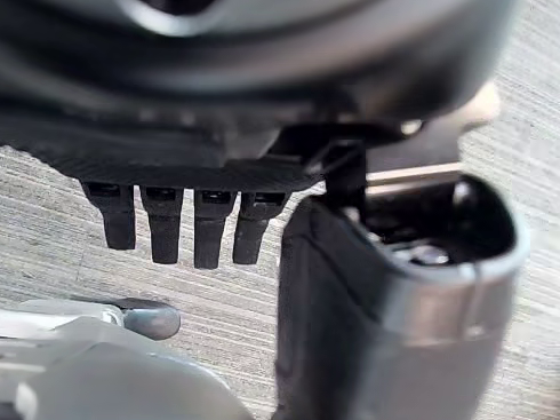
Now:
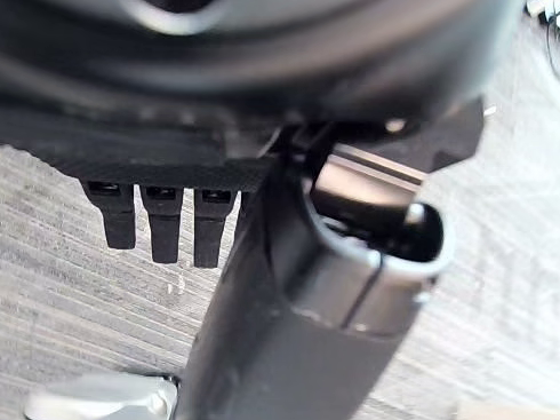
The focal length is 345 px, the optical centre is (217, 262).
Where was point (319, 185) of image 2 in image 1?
moved
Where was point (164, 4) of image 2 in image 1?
on the gripper
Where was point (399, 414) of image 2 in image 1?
[514, 357]
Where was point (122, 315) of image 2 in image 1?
[242, 286]
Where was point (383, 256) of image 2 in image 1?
on the gripper
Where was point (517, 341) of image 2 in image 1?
out of view
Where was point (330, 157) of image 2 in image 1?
moved
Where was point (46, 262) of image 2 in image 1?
hidden
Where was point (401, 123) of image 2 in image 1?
on the gripper
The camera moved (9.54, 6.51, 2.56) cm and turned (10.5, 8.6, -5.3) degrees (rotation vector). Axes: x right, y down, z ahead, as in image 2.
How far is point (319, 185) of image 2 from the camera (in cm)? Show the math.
In image 1: it moved, so can't triangulate
Estimated depth ≈ 5.2 cm
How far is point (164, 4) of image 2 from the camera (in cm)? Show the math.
In image 1: it moves with the camera, so can't triangulate
Estimated depth ≈ 4.1 cm
